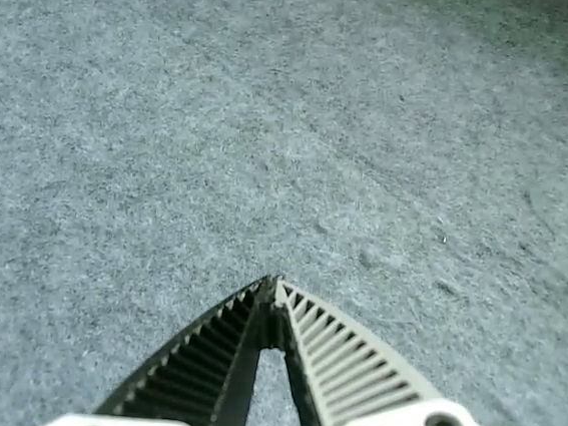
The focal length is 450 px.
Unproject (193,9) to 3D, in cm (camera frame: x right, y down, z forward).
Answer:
(-5.6, -12.6, 28.5)

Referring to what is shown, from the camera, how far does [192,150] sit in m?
0.23

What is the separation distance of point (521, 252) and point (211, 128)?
16.4cm

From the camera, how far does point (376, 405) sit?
83 mm

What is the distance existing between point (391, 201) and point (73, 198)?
150 millimetres

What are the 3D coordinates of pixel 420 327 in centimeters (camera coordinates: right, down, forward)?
(5.7, 4.8, 18.9)

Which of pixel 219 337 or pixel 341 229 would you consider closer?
pixel 219 337

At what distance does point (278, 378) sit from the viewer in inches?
6.94

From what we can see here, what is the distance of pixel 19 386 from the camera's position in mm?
172

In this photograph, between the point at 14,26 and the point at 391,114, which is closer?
the point at 391,114

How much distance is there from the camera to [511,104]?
25.6 cm

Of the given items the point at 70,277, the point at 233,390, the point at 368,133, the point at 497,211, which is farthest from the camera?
the point at 368,133

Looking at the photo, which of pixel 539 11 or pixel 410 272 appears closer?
pixel 410 272

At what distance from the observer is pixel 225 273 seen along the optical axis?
0.20m

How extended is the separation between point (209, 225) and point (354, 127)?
0.09 metres

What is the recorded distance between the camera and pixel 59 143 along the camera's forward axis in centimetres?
22.9

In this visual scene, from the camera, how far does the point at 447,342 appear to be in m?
0.19

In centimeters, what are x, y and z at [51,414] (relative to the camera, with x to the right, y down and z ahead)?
(-8.5, 7.4, 16.7)

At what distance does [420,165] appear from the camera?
9.11 inches

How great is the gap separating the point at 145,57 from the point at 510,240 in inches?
8.56

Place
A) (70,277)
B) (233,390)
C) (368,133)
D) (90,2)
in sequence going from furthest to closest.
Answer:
(90,2), (368,133), (70,277), (233,390)

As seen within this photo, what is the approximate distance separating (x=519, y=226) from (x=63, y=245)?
0.21m

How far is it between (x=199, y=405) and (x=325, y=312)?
0.04 meters
